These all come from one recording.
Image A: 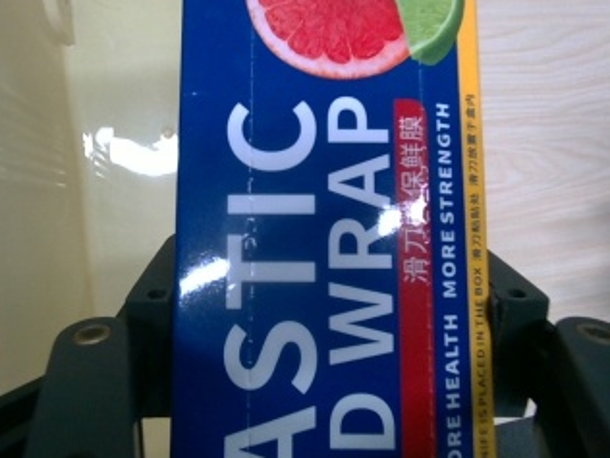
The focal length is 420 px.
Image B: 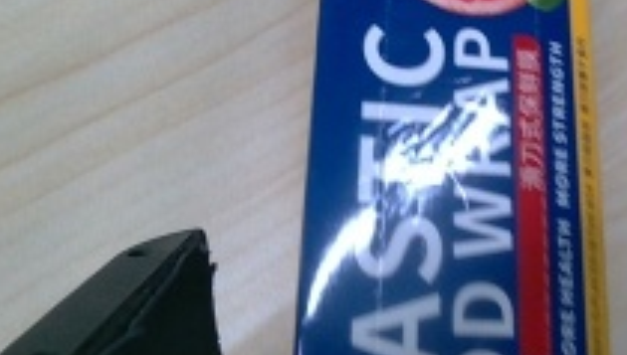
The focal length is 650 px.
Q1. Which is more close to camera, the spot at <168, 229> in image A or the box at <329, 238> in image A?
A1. box at <329, 238> in image A

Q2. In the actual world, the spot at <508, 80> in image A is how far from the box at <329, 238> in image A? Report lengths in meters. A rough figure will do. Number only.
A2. 0.41

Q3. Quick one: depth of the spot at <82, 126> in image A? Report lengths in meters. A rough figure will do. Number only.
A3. 0.30

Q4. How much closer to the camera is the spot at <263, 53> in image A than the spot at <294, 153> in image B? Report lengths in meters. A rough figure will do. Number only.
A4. 0.08

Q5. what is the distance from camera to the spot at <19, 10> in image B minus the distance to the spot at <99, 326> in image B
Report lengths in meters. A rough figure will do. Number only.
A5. 0.10

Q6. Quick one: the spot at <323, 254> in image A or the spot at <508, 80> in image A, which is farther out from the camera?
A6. spot at <508, 80> in image A

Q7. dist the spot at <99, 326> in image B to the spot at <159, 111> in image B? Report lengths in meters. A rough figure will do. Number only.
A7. 0.10

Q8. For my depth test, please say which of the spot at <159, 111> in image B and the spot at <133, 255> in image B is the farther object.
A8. spot at <159, 111> in image B

